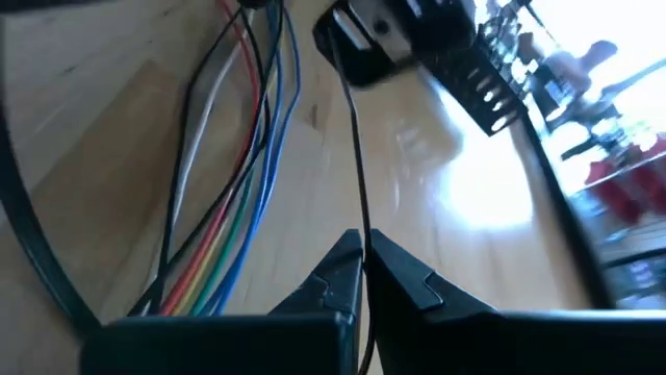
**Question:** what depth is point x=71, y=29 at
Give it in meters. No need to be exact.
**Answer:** 0.12 meters.

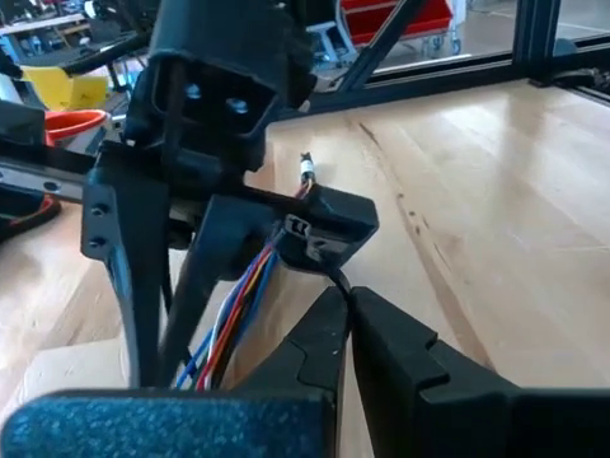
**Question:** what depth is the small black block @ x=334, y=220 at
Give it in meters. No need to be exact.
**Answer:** 0.19 meters.

